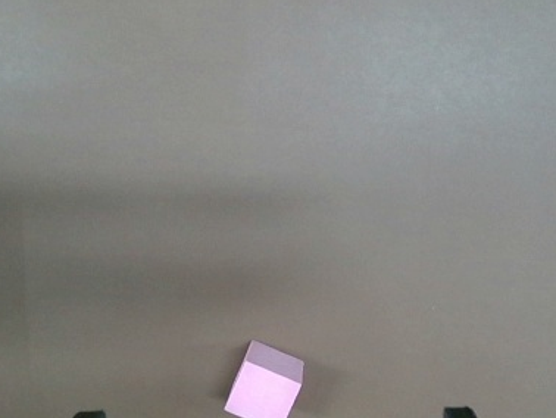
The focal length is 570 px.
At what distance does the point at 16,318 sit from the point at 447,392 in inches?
19.32

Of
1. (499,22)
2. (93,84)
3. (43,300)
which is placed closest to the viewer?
(499,22)

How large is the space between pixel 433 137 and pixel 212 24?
25.4cm

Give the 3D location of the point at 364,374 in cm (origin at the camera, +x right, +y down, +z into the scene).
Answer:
(9.6, 18.5, 63.0)

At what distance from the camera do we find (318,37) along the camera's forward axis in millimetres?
577

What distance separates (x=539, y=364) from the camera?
60.9cm

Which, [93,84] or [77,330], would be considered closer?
[93,84]

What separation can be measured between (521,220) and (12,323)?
573mm

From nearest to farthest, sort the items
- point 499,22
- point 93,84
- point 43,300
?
point 499,22 < point 93,84 < point 43,300

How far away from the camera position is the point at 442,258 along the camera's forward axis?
0.601 meters

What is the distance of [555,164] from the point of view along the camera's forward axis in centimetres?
57.3

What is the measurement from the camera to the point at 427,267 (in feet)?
1.981

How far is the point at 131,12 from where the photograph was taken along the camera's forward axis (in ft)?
1.939

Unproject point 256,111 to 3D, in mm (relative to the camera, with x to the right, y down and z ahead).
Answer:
(-21, -102, 595)

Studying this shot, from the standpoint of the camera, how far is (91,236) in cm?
63.4

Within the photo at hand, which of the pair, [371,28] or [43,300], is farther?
[43,300]

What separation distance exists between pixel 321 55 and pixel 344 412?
1.290 feet

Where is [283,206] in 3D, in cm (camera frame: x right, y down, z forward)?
(0.6, -0.2, 60.9)

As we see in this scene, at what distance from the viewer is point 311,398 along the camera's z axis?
0.640m

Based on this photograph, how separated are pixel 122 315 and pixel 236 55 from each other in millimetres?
311

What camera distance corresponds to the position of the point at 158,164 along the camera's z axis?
2.015 feet

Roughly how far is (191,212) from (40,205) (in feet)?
0.546

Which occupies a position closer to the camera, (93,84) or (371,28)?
(371,28)
